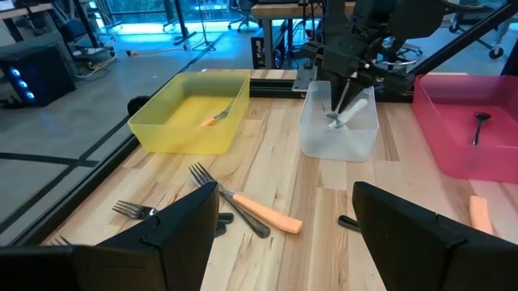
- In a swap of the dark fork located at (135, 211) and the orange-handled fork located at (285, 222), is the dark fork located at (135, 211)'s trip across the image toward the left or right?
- right
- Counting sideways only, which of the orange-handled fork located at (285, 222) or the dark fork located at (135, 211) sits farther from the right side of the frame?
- the dark fork
